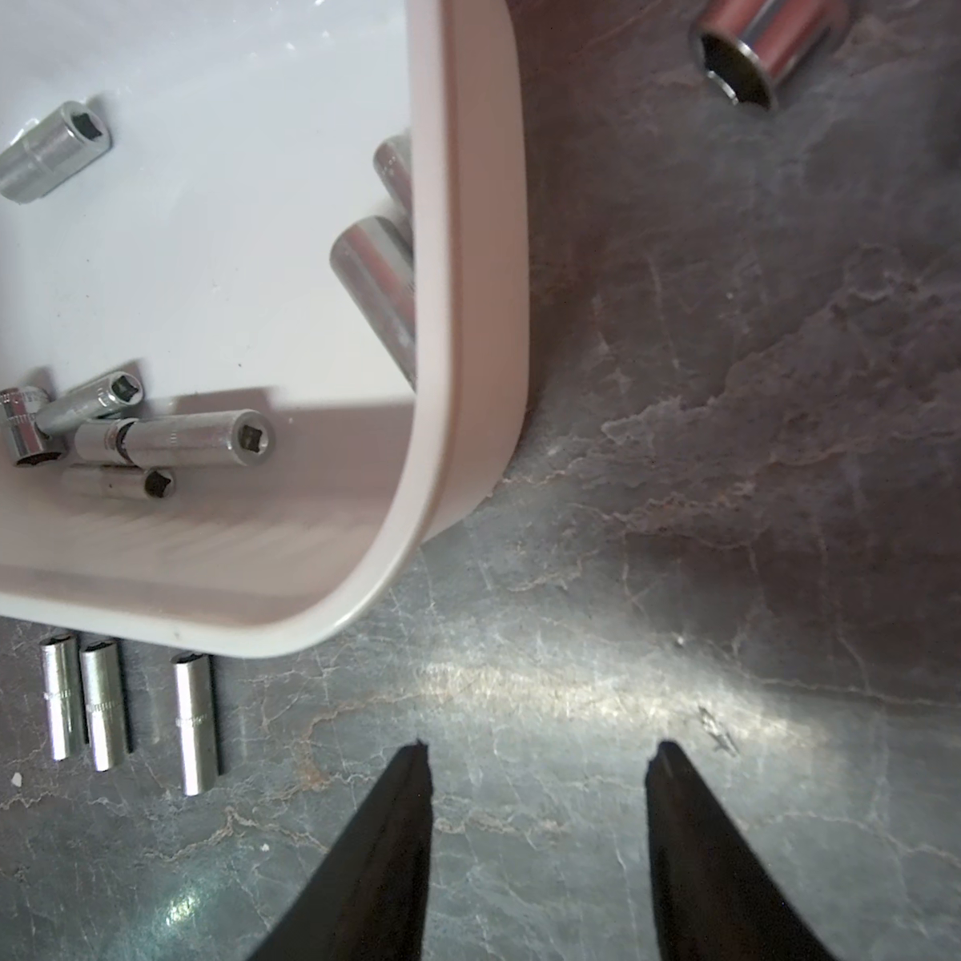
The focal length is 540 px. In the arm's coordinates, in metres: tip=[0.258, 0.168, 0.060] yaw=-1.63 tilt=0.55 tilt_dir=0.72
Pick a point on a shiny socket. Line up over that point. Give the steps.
Shiny socket: at (372, 255)
Going straight down, the gripper lands at: (611, 663)
Offset right in the picture ≈ -0.062 m
Offset up in the picture ≈ 0.099 m
Picture right, in the arm's axes = (cos(yaw), sin(yaw)) = (cos(-1.63), sin(-1.63)) = (-0.059, -0.998)
Picture up, in the arm's axes = (-sin(yaw), cos(yaw)) = (0.998, -0.059)
Move = offset right · picture right + offset up · picture up = -0.062 · (-0.059, -0.998) + 0.099 · (0.998, -0.059) = (0.102, 0.056) m
Target = tip + move = (0.258, 0.168) + (0.102, 0.056) = (0.360, 0.224) m
Length of the move = √(0.102² + 0.056²) = 0.116 m
Lined up already (within 0.02 m)? 0.116 ≥ 0.02, so no
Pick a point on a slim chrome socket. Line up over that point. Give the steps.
Slim chrome socket: at (196, 712)
Going straight down, the gripper lands at: (611, 663)
Offset right in the picture ≈ -0.149 m
Offset up in the picture ≈ -0.040 m
Picture right, in the arm's axes = (cos(yaw), sin(yaw)) = (cos(-1.63), sin(-1.63)) = (-0.059, -0.998)
Picture up, in the arm's axes = (-sin(yaw), cos(yaw)) = (0.998, -0.059)
Move = offset right · picture right + offset up · picture up = -0.149 · (-0.059, -0.998) + (-0.040) · (0.998, -0.059) = (-0.031, 0.151) m
Target = tip + move = (0.258, 0.168) + (-0.031, 0.151) = (0.227, 0.319) m
Length of the move = √((-0.031)² + 0.151²) = 0.154 m
Lined up already (within 0.02 m)? 0.154 ≥ 0.02, so no
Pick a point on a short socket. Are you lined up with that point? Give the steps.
Short socket: at (30, 445)
Going straight down, the gripper lands at: (611, 663)
Offset right in the picture ≈ -0.219 m
Offset up in the picture ≈ 0.048 m
Picture right, in the arm's axes = (cos(yaw), sin(yaw)) = (cos(-1.63), sin(-1.63)) = (-0.059, -0.998)
Picture up, in the arm's axes = (-sin(yaw), cos(yaw)) = (0.998, -0.059)
Move = offset right · picture right + offset up · picture up = -0.219 · (-0.059, -0.998) + 0.048 · (0.998, -0.059) = (0.061, 0.216) m
Target = tip + move = (0.258, 0.168) + (0.061, 0.216) = (0.319, 0.384) m
Length of the move = √(0.061² + 0.216²) = 0.224 m
Lined up (within 0.02 m)? 0.224 ≥ 0.02, so no
